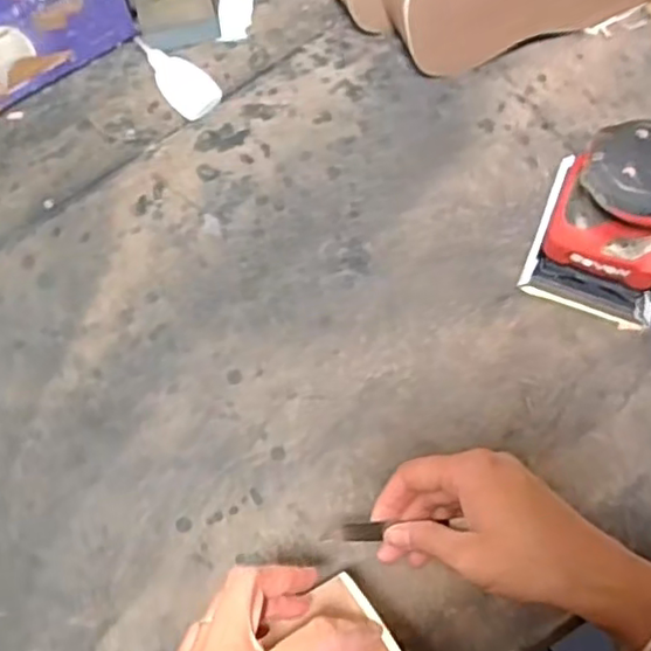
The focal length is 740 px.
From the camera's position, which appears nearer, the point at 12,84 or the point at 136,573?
the point at 136,573

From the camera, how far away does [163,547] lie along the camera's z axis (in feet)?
1.859

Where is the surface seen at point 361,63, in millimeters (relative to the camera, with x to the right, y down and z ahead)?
(34, -240, 708)

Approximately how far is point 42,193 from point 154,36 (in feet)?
0.591

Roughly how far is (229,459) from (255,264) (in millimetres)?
171

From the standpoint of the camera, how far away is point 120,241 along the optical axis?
2.147 feet

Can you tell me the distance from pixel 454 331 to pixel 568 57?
0.283m

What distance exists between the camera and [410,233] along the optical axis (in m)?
0.648

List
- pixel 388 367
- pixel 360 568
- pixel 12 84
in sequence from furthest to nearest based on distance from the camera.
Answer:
pixel 12 84
pixel 388 367
pixel 360 568

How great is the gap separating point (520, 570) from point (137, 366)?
1.191 feet

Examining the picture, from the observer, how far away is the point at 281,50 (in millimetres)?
718

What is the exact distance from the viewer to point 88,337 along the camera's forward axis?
0.628 m

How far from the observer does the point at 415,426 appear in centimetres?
59.5

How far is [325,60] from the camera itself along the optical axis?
2.319ft

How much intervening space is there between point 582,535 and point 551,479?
0.634ft

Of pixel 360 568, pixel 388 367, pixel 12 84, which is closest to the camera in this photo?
pixel 360 568

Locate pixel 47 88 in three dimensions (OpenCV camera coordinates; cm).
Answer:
(-25.9, -21.9, 72.2)

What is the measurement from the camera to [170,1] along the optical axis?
71.0cm

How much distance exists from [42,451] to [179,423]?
110mm

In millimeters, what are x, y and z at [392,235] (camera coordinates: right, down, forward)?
(58, -76, 648)

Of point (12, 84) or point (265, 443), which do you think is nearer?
point (265, 443)

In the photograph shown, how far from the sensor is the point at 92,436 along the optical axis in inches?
23.61

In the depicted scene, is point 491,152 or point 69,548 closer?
point 69,548
